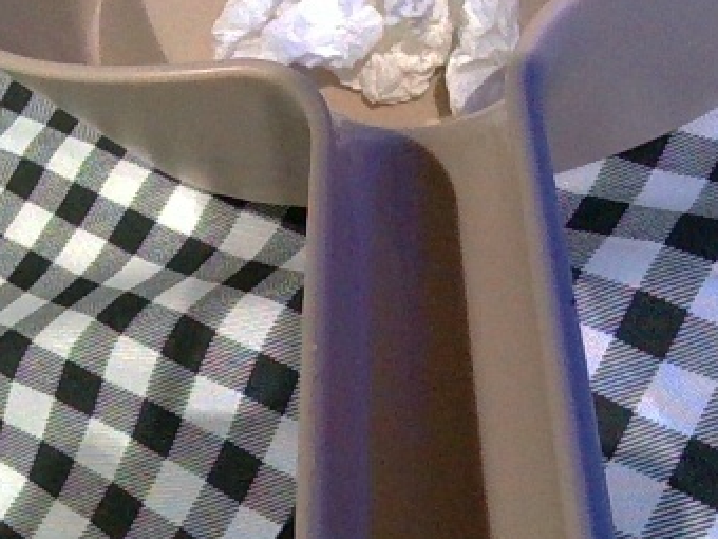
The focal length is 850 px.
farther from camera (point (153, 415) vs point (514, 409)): Point (153, 415).
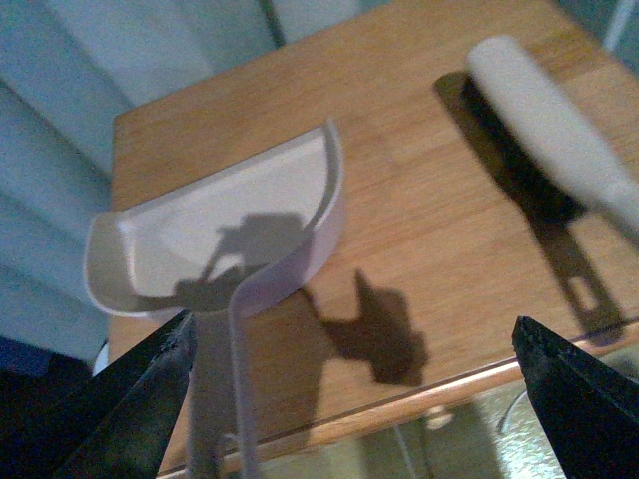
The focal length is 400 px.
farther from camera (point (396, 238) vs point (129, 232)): Point (129, 232).
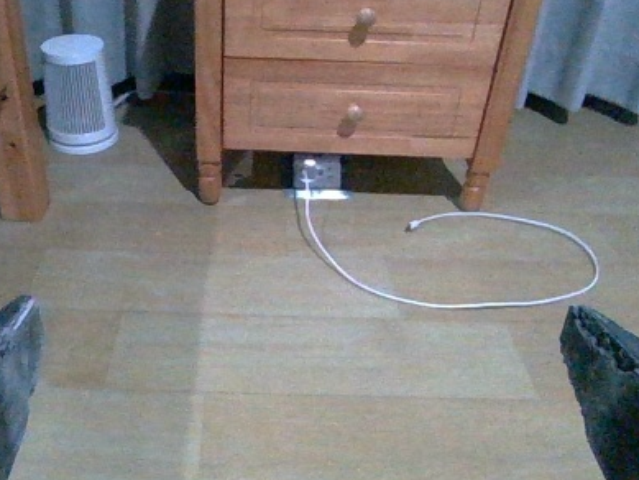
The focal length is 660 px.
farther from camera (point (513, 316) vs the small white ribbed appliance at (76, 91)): The small white ribbed appliance at (76, 91).
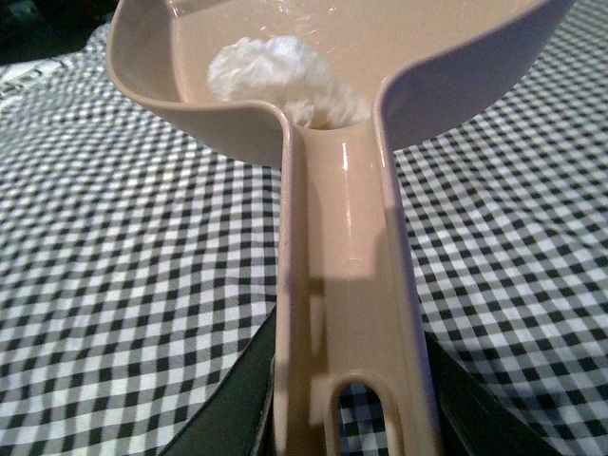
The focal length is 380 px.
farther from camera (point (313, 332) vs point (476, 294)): Point (476, 294).
